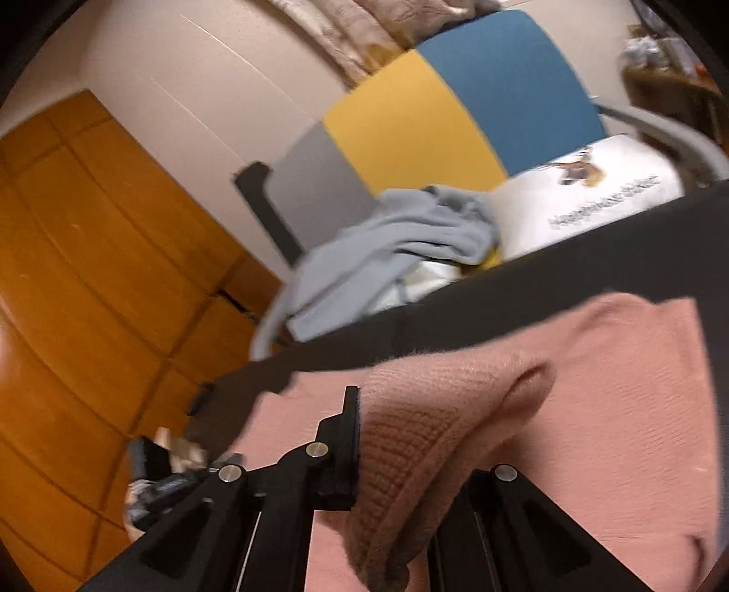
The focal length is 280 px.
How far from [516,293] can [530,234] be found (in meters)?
0.26

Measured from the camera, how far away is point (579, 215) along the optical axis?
36.8 centimetres

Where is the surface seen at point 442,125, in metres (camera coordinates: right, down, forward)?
(0.213, -0.520, 0.594)

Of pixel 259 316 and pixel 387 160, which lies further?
pixel 259 316

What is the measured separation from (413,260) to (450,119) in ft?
1.36

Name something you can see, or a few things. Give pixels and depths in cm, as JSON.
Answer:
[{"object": "white cushion", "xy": [587, 191], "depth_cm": 35.2}, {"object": "dark worktop", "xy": [569, 278], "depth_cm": 22.3}]

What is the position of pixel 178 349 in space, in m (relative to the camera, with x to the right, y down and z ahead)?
(-0.790, 0.127, 1.014)

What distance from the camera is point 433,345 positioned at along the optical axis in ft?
0.99

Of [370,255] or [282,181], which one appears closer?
[370,255]

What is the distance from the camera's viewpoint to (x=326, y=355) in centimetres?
44.7

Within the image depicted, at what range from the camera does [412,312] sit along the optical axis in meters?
0.37

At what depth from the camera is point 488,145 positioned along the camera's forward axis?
1.913ft

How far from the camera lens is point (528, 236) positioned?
0.44 meters

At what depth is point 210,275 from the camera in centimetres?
124.5

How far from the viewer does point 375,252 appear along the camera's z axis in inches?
26.45

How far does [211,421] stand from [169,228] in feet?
3.43

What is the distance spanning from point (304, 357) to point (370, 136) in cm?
64.4

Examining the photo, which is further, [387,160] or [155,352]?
[155,352]
